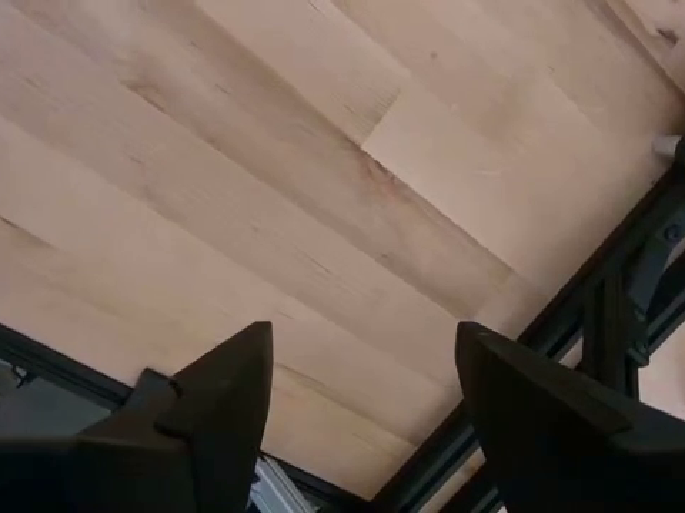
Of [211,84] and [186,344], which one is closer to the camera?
[211,84]

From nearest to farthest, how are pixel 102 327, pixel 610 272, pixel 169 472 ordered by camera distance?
pixel 169 472 < pixel 102 327 < pixel 610 272

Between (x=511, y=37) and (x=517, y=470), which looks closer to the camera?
(x=517, y=470)

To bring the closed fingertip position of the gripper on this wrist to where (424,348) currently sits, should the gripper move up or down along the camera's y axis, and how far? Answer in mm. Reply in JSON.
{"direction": "down", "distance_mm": 41}

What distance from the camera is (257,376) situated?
8.7 cm

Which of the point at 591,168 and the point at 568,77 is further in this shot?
the point at 591,168

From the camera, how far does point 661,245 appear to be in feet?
0.903

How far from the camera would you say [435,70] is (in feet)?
0.809

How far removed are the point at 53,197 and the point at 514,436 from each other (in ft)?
0.796

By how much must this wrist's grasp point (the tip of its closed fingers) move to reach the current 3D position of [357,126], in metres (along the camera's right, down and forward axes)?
(0.002, -0.089, 0.139)

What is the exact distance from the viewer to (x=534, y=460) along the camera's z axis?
75 mm

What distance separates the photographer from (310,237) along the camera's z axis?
264 mm

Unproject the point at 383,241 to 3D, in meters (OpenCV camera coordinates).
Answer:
(0.023, -0.009, 0.274)

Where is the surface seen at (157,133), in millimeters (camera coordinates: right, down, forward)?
(-94, -63, 231)

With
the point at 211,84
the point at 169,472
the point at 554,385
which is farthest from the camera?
the point at 211,84

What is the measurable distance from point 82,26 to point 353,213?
161 mm

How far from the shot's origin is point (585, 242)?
299 millimetres

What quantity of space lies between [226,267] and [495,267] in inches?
6.51

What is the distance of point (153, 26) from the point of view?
0.215 m

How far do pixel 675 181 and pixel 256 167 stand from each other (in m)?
0.245

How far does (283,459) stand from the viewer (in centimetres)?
31.4

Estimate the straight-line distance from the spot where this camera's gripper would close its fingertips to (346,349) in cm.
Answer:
18.8

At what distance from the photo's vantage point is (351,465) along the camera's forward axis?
0.326m

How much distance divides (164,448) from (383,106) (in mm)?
225

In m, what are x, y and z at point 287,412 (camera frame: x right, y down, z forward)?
(-0.036, 0.103, 0.301)

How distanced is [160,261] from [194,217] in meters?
0.032

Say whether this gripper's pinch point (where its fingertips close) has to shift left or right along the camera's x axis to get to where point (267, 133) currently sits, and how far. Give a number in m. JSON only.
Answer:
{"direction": "left", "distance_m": 0.046}
